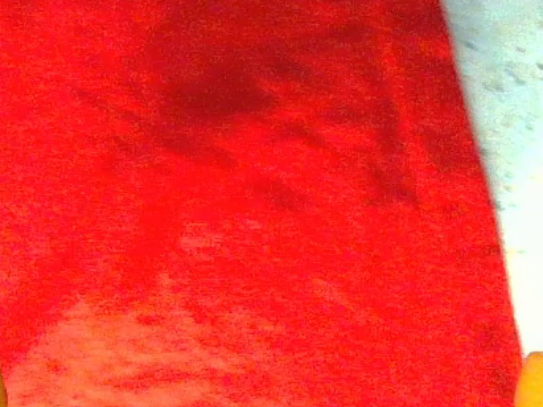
Should the hand be moved left or right to match up with the red cloth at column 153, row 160?
(A) left
(B) right
(A) left
How far must the jaws travel forward to reach the level of the red cloth?
(A) 120 millimeters
(B) 52 millimeters
(C) 79 millimeters
(D) 34 millimeters
(C) 79 millimeters
